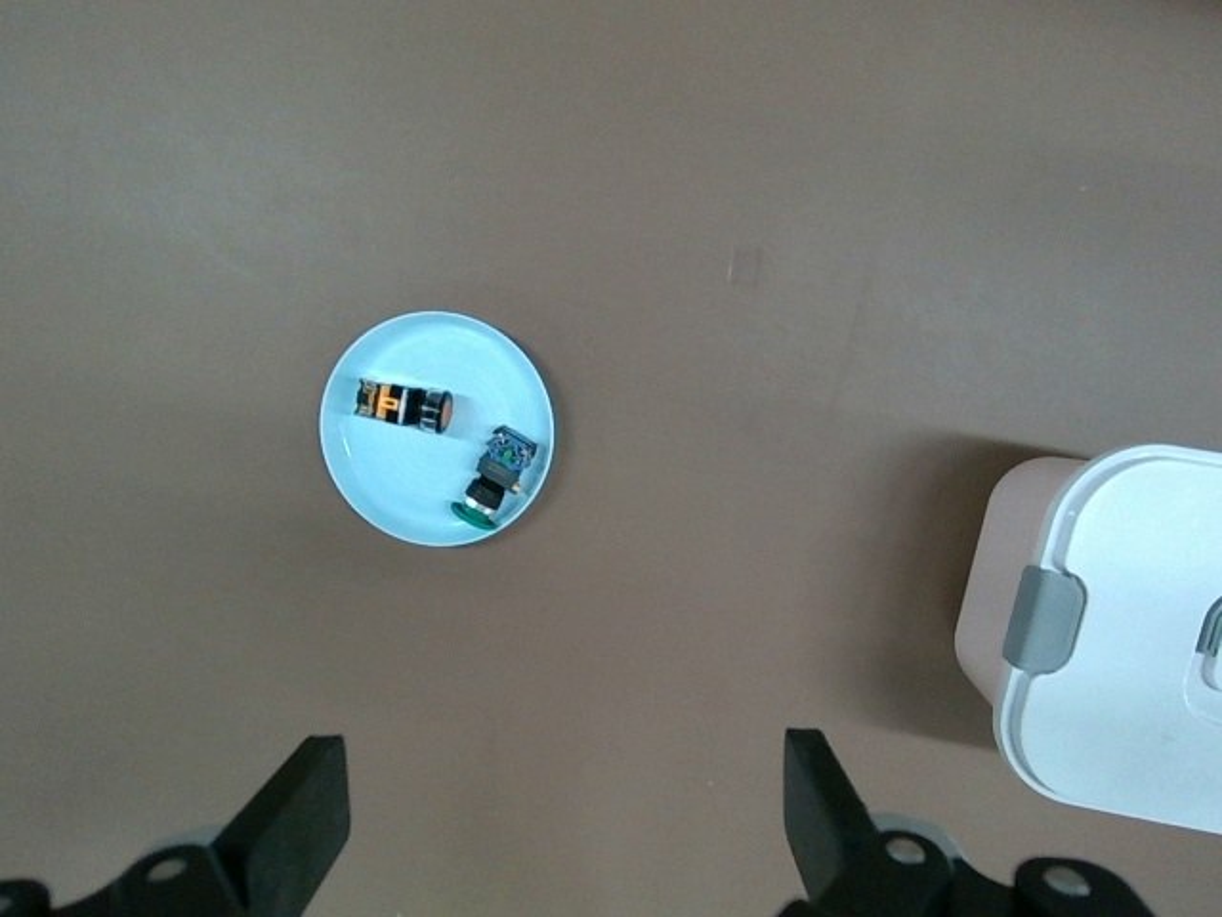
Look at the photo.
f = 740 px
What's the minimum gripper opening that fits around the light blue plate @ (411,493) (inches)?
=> Around 7.4 inches, I'd say.
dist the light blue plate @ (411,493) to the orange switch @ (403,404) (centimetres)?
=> I get 8.2 centimetres.
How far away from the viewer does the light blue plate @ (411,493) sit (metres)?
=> Somewhere near 0.606 metres.
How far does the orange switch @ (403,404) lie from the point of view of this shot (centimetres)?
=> I'd say 56.3 centimetres.
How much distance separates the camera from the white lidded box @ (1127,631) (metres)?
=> About 0.449 metres from the camera.
